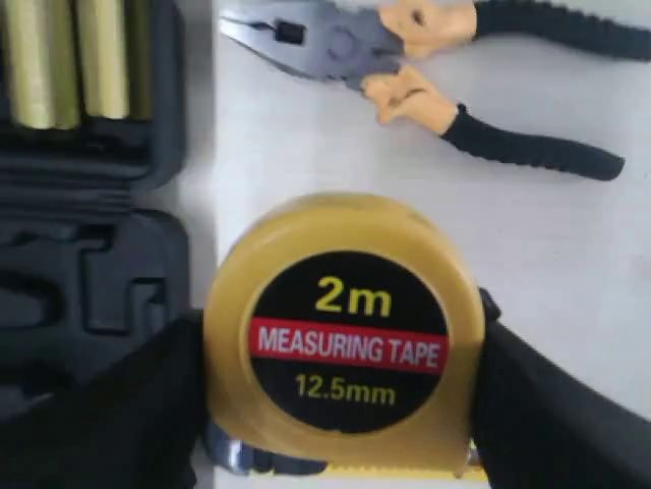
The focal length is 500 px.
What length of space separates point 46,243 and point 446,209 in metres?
0.156

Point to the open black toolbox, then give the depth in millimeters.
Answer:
(93, 265), 200 millimeters

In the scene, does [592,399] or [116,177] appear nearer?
[592,399]

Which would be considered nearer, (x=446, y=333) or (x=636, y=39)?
(x=446, y=333)

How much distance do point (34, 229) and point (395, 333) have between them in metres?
0.139

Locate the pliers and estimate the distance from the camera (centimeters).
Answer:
[429, 104], 17.1 centimeters

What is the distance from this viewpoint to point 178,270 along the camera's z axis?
183 mm

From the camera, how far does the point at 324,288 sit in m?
0.097

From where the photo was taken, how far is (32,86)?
16.8 cm

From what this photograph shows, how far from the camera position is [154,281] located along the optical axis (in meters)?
0.199

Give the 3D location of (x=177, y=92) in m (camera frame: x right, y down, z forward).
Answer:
(-0.050, -0.045, 0.173)

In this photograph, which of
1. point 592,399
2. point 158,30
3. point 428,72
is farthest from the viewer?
point 428,72

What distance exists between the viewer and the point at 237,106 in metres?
0.189

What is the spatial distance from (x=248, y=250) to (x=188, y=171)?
109 mm

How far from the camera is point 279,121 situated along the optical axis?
0.190 meters

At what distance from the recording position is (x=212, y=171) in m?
0.196

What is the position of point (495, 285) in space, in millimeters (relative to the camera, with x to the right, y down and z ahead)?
(69, 25, 204)

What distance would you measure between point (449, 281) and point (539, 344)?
0.136m

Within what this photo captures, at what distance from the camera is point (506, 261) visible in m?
0.201
